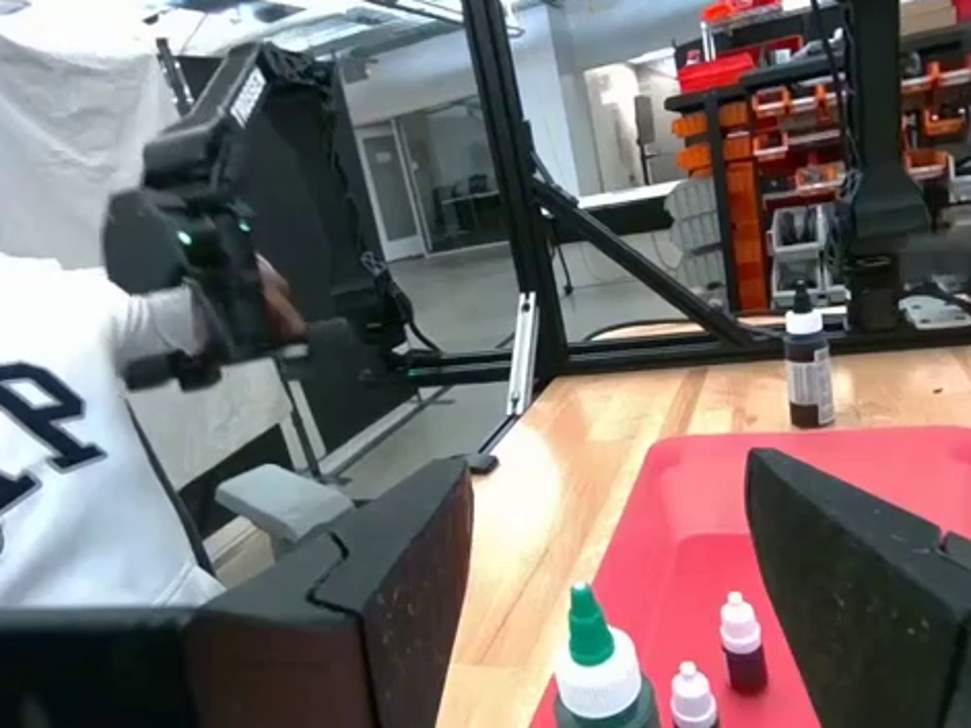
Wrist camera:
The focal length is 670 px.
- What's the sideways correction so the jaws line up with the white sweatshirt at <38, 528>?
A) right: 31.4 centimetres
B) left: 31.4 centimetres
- B)
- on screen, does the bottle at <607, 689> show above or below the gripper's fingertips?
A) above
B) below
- B)
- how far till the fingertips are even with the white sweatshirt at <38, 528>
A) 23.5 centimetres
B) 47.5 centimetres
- A)
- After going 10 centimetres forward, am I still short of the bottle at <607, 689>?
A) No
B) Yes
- A)
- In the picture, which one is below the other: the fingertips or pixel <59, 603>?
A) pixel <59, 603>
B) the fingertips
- A)
